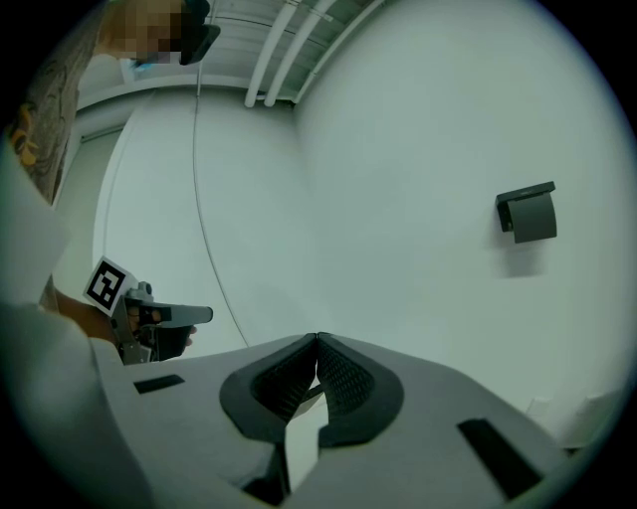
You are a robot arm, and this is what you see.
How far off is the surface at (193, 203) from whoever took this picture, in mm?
Its depth is about 772 mm.

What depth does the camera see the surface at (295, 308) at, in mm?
Roughly 1000 mm.

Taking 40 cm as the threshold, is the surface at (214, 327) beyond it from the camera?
yes

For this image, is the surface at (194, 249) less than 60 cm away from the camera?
no

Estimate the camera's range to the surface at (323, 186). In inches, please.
Around 40.5 in.

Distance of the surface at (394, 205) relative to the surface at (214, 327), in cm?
They're about 115.8 cm apart.

